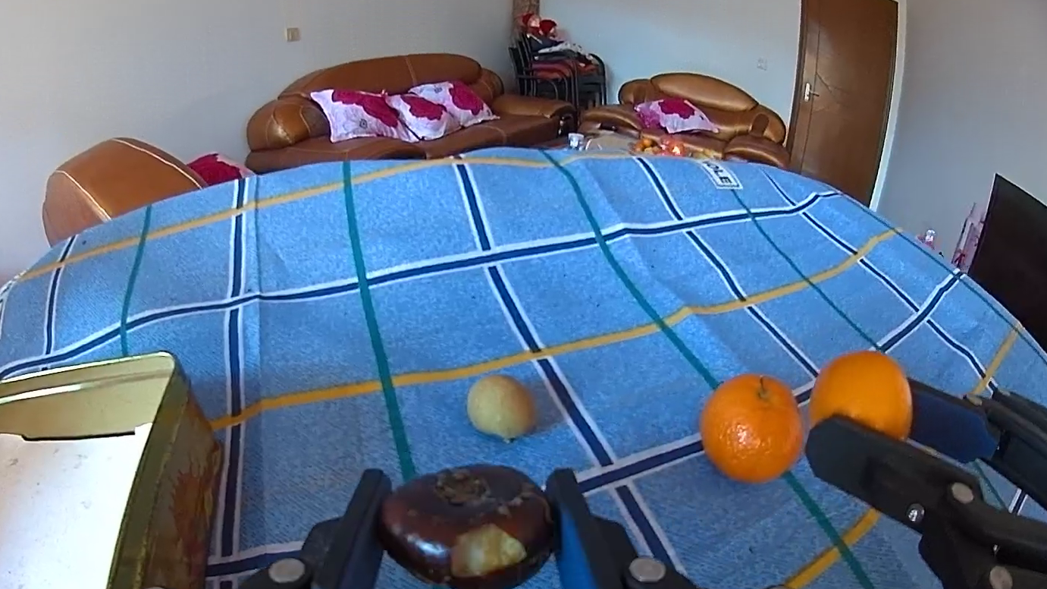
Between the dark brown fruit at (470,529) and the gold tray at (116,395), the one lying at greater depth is the gold tray.
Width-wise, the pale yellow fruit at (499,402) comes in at 2.8 centimetres.
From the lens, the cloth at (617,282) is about 27.6 centimetres away.
